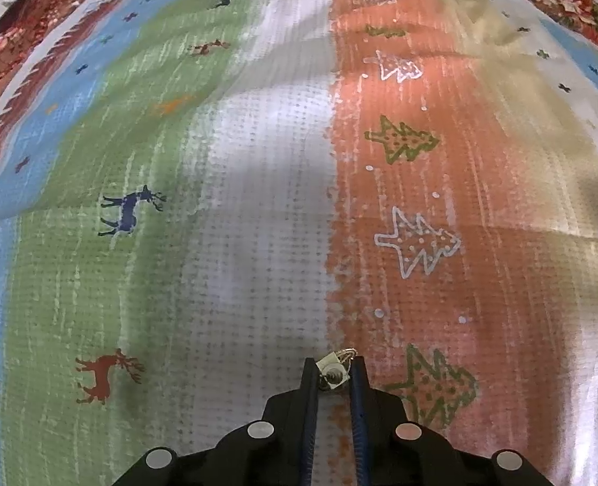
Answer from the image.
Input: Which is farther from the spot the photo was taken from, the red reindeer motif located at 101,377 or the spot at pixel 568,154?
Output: spot at pixel 568,154
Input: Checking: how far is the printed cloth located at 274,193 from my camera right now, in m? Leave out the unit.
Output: 0.16
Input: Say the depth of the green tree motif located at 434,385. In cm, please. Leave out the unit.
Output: 12
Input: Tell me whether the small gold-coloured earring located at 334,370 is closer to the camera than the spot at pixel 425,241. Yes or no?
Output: Yes.
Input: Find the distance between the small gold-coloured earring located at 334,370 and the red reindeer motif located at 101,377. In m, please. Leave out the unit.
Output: 0.10
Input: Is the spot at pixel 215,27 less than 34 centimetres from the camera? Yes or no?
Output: Yes.
